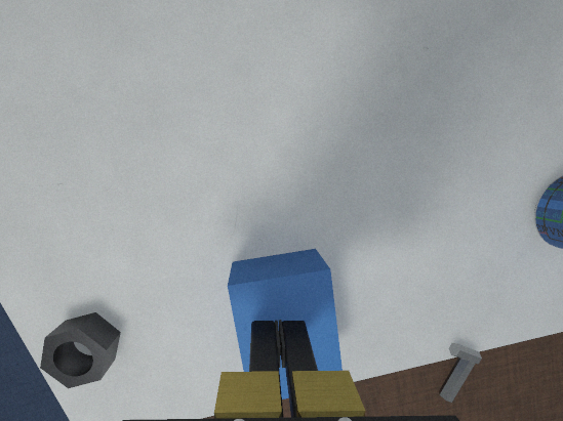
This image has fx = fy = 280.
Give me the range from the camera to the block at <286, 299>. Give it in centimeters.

16.0

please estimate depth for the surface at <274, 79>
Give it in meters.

0.176

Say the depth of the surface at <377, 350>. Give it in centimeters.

21.6

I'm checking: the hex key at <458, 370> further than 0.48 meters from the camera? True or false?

false

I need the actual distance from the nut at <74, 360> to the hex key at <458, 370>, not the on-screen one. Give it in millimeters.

275

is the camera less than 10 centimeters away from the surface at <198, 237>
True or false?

false

